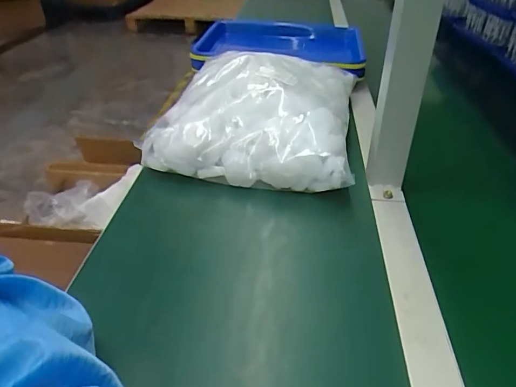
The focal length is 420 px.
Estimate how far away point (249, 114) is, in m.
0.577
